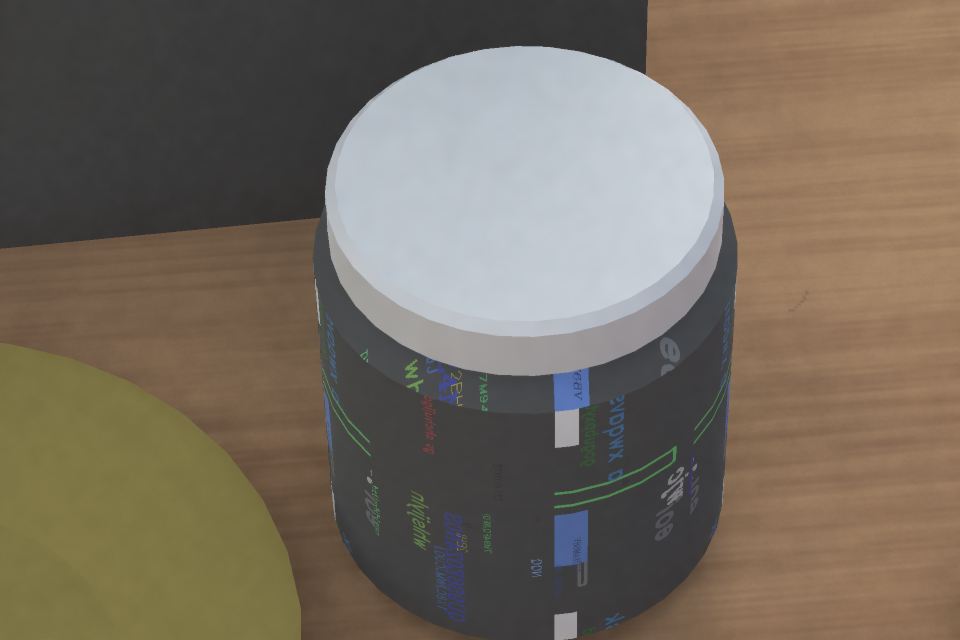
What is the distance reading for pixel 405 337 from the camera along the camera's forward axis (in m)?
0.62

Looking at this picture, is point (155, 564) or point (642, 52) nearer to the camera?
point (155, 564)

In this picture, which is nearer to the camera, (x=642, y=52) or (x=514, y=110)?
(x=514, y=110)

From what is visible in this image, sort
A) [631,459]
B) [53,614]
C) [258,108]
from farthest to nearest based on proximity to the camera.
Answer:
[258,108] → [53,614] → [631,459]

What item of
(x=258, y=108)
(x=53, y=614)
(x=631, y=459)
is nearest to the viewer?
(x=631, y=459)

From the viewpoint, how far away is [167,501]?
2.257 ft

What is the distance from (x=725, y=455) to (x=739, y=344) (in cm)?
5.4

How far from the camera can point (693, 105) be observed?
78.0 centimetres

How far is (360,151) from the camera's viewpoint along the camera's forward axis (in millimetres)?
635

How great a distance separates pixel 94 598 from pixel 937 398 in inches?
7.32

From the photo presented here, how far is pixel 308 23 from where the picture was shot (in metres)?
0.71

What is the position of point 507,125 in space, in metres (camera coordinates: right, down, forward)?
(0.005, -0.037, 0.639)

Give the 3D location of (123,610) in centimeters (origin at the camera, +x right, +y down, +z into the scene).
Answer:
(-7.3, 5.9, 68.0)

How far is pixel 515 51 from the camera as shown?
0.65m

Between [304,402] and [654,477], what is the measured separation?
10.6 cm

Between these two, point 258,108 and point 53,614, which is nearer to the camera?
point 53,614

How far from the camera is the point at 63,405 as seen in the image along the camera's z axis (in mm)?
703

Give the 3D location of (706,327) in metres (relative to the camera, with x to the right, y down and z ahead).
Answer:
(0.043, 0.001, 0.629)

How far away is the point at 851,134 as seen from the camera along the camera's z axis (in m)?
0.77

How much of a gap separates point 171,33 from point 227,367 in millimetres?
75

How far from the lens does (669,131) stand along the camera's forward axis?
63.7cm

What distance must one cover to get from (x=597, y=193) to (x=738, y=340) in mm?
115

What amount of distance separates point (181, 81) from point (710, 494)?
5.85 inches
